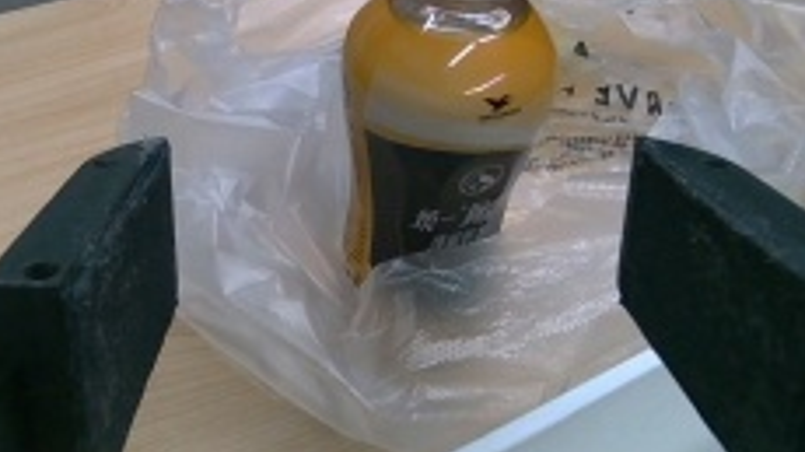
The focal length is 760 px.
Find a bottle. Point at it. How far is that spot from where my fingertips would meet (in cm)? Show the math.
Where the fingertips would meet: at (384, 198), depth ≈ 11.4 cm
Bottle: at (446, 78), depth ≈ 18.7 cm
Ahead = object depth - fingertip depth = 18.7 - 11.4 = 7.3 cm
Right of the fingertips ≈ 2.1 cm
Down from the fingertips ≈ -2.4 cm
Total distance = √(ahead² + right² + down²) = √(7.3² + 2.1² + (-2.4)²) = 8.0 cm
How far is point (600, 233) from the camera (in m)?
0.198
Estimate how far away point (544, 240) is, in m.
0.198
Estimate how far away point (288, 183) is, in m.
0.234
